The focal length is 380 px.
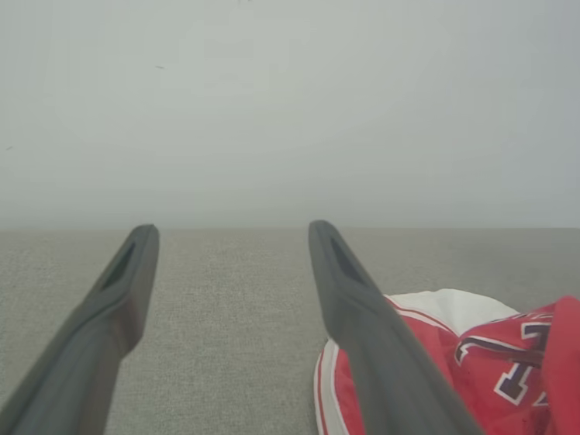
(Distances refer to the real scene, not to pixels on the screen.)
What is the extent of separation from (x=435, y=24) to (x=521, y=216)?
17.05 inches

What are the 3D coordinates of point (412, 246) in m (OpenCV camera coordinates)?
(0.143, 0.034, 0.465)

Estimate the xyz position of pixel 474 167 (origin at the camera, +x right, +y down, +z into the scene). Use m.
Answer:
(0.318, -0.087, 0.688)

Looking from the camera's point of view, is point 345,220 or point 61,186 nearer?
point 61,186

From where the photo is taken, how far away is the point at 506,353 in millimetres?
227

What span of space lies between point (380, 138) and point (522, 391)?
1.487 feet

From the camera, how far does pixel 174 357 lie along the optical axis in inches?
10.48

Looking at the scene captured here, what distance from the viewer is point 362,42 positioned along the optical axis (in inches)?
20.89

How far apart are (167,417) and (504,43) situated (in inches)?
26.08

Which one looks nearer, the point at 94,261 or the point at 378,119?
the point at 94,261

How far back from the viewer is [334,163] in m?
0.612

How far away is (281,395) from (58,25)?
18.79 inches

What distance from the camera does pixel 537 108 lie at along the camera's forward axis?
663 millimetres

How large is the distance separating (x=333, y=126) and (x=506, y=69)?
29.1cm

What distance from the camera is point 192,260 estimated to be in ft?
1.232

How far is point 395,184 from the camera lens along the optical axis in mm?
661

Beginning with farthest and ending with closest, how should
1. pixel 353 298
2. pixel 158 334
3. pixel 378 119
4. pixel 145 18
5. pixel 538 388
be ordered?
pixel 378 119
pixel 145 18
pixel 158 334
pixel 538 388
pixel 353 298

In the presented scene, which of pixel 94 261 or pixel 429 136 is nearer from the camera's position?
pixel 94 261

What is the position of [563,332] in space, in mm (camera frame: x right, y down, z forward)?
(138, 58, 203)

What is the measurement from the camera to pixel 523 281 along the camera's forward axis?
42.4 centimetres

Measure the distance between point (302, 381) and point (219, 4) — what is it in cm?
43.9

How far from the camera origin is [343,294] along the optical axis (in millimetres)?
80

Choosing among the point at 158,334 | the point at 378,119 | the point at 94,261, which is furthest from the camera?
the point at 378,119
